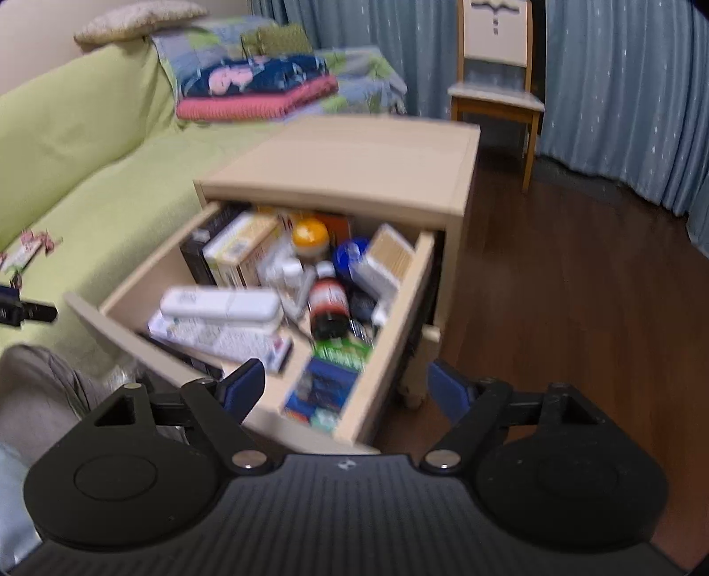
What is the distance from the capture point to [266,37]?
48.80 inches

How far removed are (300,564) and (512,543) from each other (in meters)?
0.031

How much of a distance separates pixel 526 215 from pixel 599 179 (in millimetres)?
756

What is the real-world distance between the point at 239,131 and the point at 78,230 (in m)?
0.547

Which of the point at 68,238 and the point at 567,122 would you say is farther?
the point at 567,122

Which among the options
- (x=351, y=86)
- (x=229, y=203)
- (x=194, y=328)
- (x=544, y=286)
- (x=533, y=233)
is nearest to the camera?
(x=194, y=328)

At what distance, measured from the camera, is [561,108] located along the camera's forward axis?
1.221 metres

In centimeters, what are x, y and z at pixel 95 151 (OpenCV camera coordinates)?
(-88.2, -45.5, 83.3)

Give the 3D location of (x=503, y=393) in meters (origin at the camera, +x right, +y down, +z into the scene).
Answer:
(0.041, 0.030, 0.081)

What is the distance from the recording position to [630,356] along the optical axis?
686 millimetres

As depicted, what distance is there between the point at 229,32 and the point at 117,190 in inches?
41.06

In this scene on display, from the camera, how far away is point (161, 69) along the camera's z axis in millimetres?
966

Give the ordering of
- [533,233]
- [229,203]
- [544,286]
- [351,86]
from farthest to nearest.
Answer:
[351,86]
[533,233]
[544,286]
[229,203]

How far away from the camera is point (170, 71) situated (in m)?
0.954

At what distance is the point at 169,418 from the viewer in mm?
76

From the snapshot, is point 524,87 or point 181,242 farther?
point 524,87

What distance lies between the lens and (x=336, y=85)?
48.76 inches

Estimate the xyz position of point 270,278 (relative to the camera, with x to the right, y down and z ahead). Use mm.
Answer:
(-104, -7, 422)

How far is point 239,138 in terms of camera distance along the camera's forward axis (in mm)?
823

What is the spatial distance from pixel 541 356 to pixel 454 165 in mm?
591

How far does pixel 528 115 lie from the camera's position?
1.106 m

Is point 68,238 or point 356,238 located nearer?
point 356,238

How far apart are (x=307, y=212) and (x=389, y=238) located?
0.438 feet
